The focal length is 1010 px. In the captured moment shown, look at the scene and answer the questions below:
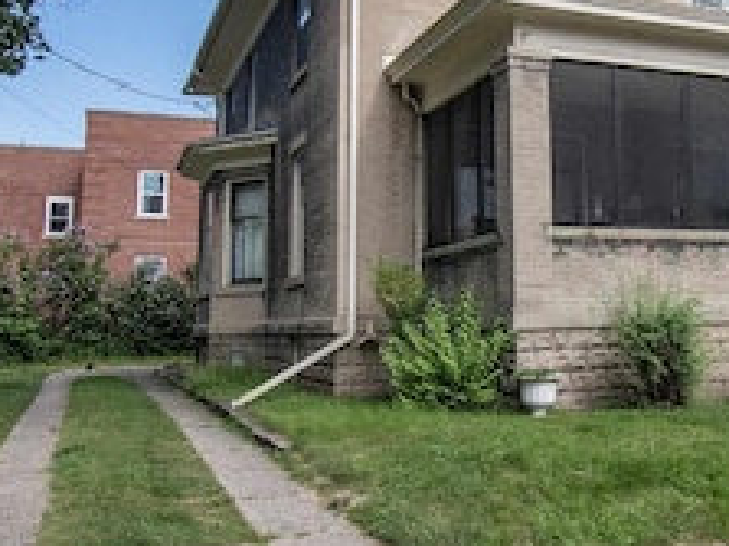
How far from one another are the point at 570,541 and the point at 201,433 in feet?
19.6

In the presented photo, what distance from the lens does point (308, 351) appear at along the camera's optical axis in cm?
1352

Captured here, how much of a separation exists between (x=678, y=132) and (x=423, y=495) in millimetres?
5782

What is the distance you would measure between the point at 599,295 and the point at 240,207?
923 centimetres

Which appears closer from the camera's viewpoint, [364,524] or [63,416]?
[364,524]

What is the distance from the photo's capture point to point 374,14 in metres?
12.5

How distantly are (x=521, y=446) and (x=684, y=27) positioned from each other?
5250 millimetres

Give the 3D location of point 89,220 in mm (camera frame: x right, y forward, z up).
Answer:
(-8381, 34484, 1836)

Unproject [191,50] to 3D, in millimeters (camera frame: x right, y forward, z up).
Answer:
(-3810, 23727, 5100)

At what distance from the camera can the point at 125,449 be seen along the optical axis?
30.5ft

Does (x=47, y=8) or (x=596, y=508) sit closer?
(x=596, y=508)

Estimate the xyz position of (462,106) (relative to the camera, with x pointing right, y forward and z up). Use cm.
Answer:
(112, 1137, 189)

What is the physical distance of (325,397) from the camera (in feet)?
39.3

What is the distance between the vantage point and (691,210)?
10318 mm

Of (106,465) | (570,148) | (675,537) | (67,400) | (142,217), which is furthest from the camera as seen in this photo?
(142,217)

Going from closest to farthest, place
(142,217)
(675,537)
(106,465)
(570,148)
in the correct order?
(675,537), (106,465), (570,148), (142,217)

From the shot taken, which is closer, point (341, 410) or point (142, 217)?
point (341, 410)

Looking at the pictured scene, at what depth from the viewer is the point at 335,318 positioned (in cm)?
1251

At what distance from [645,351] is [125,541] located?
17.5 feet

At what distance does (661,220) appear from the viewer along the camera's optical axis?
403 inches

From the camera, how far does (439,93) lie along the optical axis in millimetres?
11963

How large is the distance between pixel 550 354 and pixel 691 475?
382 centimetres

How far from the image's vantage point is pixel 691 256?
33.4 ft
